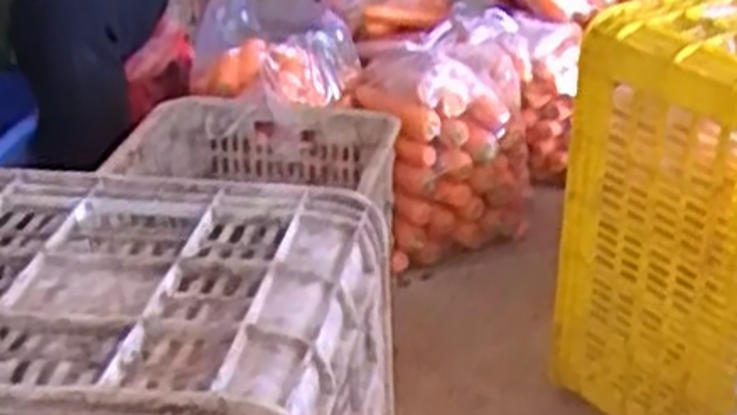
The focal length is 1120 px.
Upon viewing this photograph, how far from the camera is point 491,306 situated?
5.761ft

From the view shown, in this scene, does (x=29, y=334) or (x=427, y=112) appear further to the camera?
(x=427, y=112)

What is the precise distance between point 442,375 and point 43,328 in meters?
0.802

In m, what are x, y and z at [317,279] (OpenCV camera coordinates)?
(-0.035, 0.050, 0.791)

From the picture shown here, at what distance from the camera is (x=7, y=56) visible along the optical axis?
1.747m

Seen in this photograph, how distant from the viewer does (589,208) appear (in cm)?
131.7

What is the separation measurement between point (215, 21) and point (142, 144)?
230 mm

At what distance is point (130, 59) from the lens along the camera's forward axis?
180.6 cm

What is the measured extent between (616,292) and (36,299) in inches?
28.89

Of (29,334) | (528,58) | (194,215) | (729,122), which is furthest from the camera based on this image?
(528,58)

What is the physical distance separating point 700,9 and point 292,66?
607 millimetres

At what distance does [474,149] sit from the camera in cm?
168.1

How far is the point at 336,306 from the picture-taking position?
0.784 metres

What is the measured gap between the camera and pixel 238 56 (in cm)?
171.0

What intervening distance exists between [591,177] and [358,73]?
0.561m

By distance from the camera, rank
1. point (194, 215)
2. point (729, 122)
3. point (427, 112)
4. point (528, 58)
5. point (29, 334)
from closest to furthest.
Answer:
point (29, 334)
point (194, 215)
point (729, 122)
point (427, 112)
point (528, 58)

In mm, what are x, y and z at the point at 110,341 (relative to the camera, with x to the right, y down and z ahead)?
(-162, 85, 728)

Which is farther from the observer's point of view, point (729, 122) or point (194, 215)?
point (729, 122)

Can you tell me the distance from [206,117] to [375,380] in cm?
78.0

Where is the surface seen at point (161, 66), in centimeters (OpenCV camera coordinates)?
(-33.5, -22.9, 186.6)

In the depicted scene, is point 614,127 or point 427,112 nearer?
point 614,127

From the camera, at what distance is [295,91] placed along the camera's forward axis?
1.641 m

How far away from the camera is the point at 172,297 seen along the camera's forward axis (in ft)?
2.551
